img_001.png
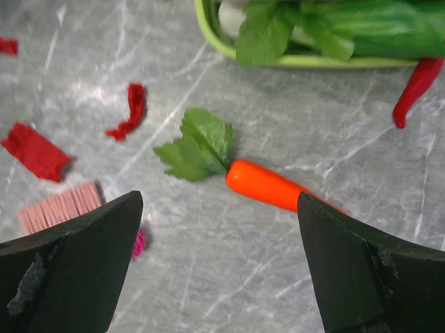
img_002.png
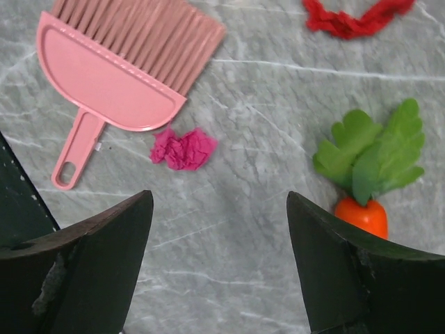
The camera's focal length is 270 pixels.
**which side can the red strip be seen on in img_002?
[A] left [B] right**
B

